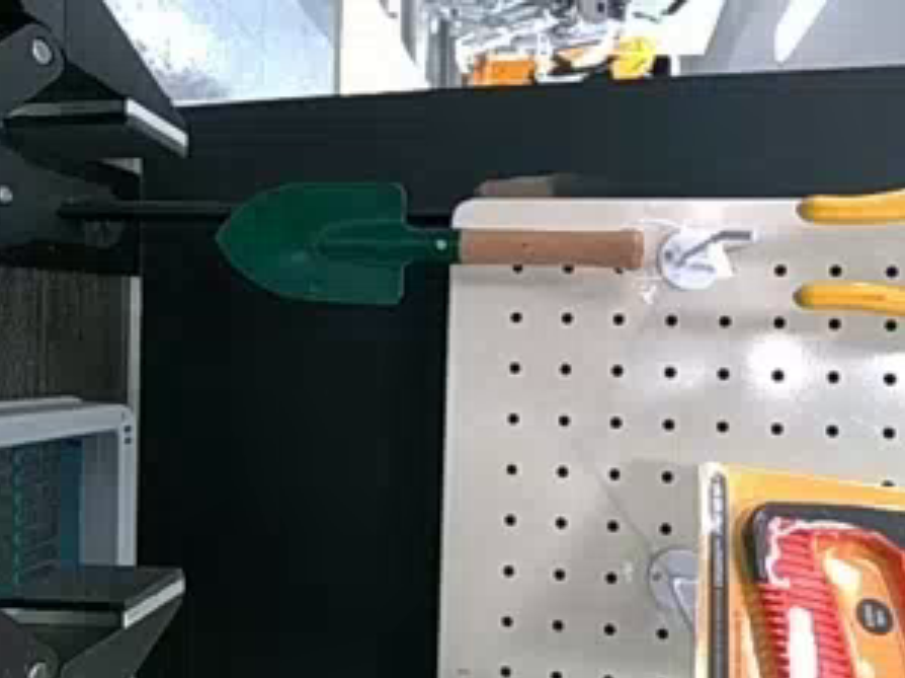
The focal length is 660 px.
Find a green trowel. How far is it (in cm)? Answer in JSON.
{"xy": [311, 241], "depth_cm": 33.4}
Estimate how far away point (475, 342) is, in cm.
37.9
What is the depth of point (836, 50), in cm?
145.5
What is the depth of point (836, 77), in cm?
40.8
